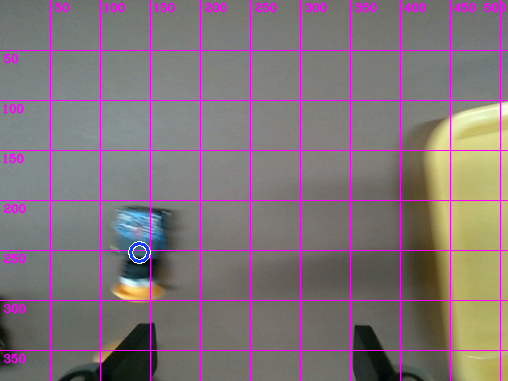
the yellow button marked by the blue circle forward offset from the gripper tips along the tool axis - 0.123 meters
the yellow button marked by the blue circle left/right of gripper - left
